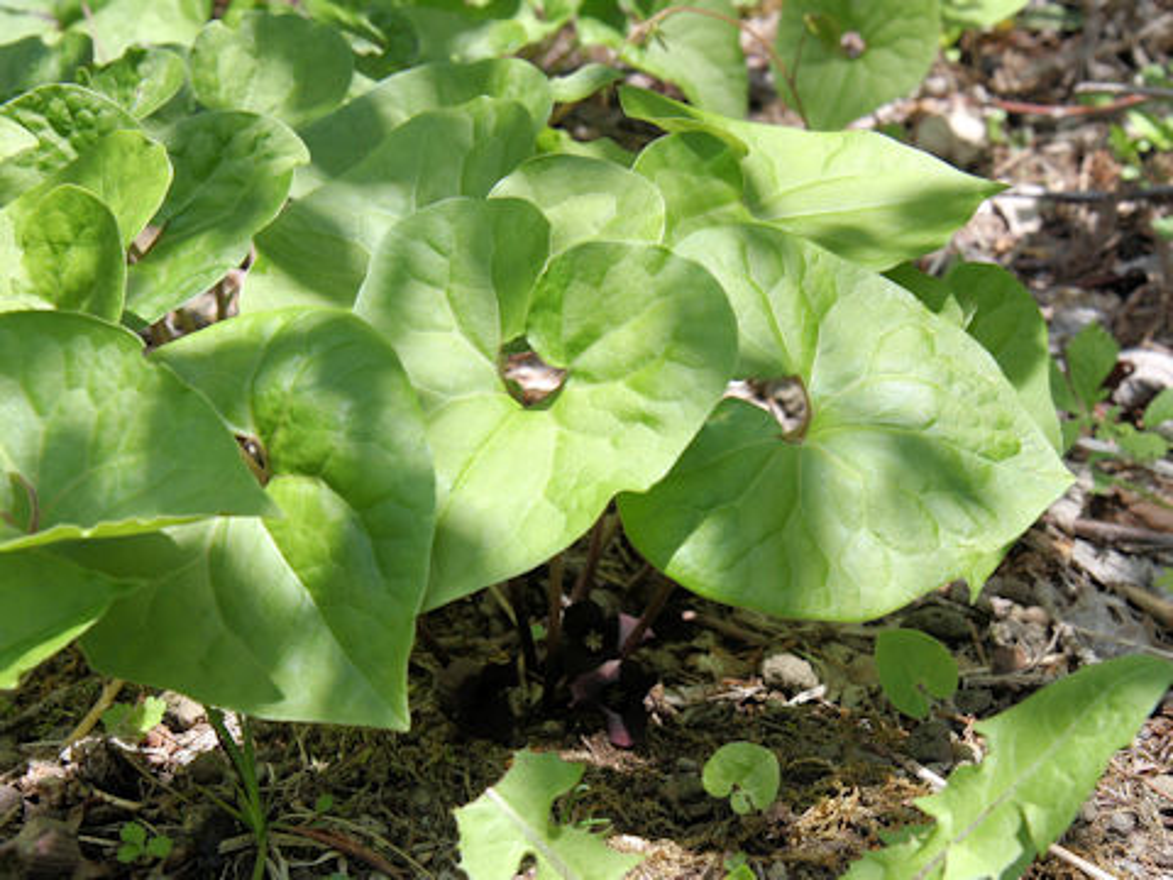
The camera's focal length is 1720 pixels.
Distance of the small seedling at [915, 671] from the lens? Answer in millimeters. Roughly is fine. Tell me briefly. -> About 418 millimetres.
Planning a pinch grasp on the small seedling at [915, 671]: how wide is it? Answer in millimeters. Roughly is fine. Tell me briefly. -> Roughly 18 millimetres.
What does the large green leaf at [856, 455] measure across? Answer in millimeters. Roughly is fine. Tell me briefly. -> 98 millimetres or so.
